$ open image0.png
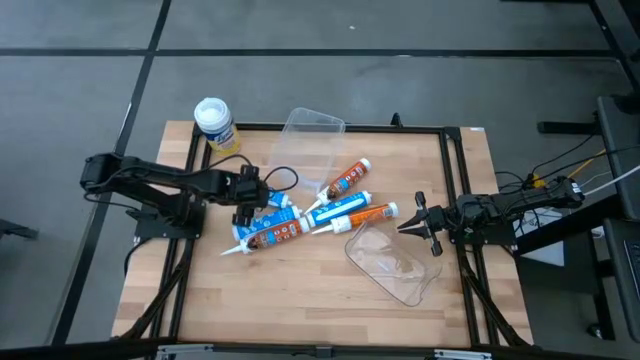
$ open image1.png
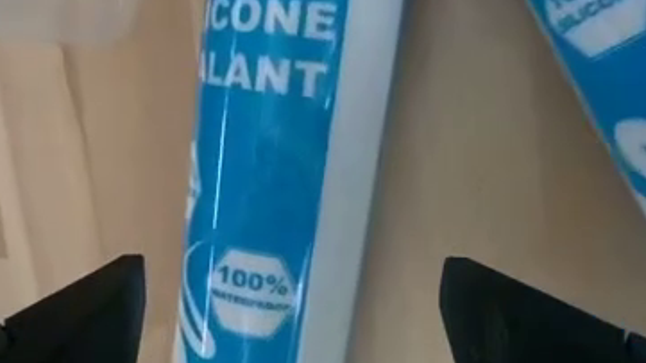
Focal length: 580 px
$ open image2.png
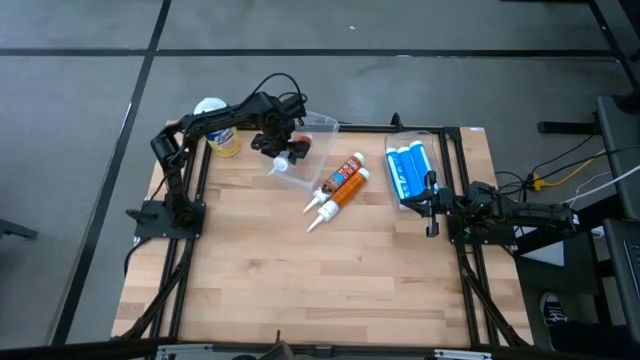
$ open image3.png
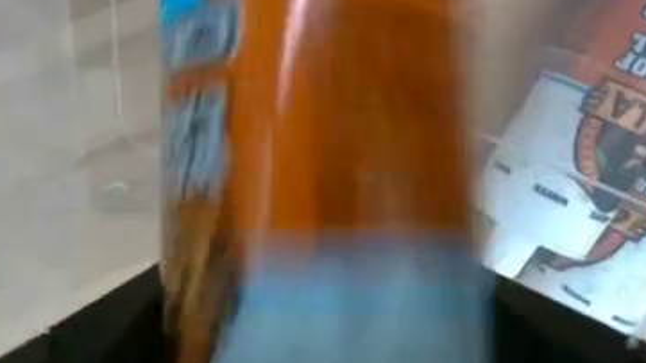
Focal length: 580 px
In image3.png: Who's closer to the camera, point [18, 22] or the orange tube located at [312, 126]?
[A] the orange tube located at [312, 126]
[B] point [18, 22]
[A]
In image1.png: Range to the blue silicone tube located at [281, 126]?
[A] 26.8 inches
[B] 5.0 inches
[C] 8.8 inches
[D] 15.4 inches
[B]
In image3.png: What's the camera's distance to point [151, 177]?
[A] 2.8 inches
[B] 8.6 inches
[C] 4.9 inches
[B]
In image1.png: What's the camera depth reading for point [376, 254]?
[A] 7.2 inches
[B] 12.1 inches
[A]
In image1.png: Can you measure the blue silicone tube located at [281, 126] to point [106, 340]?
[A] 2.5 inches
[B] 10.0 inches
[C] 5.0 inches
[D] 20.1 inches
[A]
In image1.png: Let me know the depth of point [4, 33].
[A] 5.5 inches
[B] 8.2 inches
[B]
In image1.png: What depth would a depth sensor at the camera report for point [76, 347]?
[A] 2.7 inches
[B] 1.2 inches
[A]
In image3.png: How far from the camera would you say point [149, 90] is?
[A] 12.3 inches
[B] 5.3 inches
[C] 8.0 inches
[C]
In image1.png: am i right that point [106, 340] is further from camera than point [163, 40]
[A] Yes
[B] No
[B]
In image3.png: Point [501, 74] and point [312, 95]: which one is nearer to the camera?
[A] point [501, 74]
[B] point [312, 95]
[B]
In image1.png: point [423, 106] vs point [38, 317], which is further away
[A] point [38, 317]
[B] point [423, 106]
[B]
